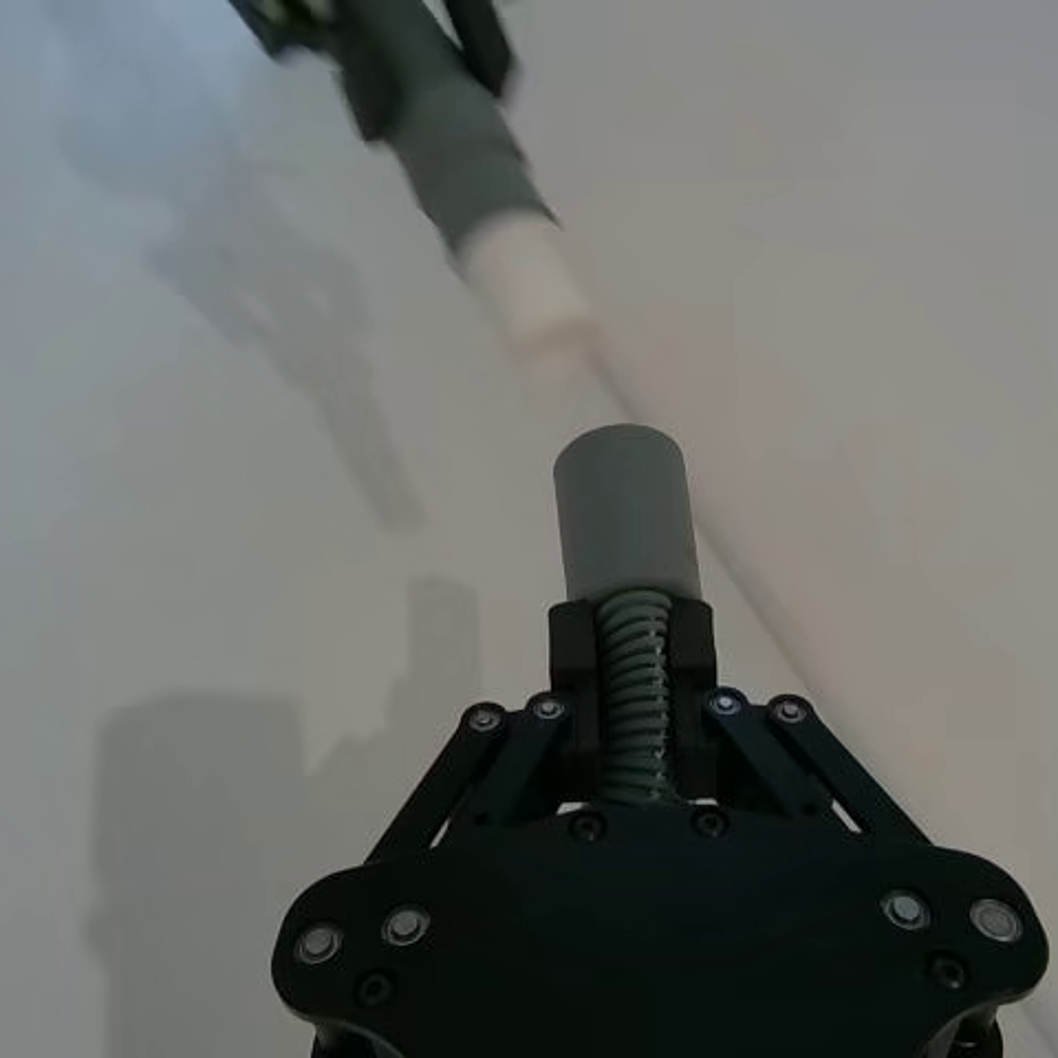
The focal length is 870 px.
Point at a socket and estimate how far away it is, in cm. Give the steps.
Location: (622, 505)
Opposite edges: (557, 524), (689, 506)
Apparent size = √((689 − 557)² + (524 − 506)²) = 133 px
Physical size ≈ 2.6 cm
Depth = focal length × physical size ÷ apparent size = 870 × 2.6 ÷ 133 = 17.0 cm
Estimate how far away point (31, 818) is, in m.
0.228
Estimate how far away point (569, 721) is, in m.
0.145
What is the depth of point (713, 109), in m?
0.466
